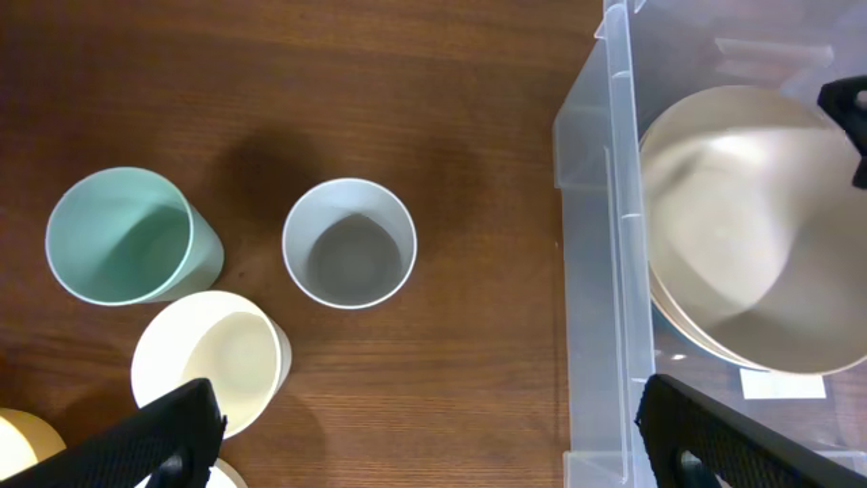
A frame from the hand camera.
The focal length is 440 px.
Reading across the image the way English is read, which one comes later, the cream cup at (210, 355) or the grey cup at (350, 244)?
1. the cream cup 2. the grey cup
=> 2
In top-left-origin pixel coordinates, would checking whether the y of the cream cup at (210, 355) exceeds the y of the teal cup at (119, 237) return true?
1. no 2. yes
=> 2
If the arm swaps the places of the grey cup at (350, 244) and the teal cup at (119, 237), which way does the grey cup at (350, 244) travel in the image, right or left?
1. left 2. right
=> 1
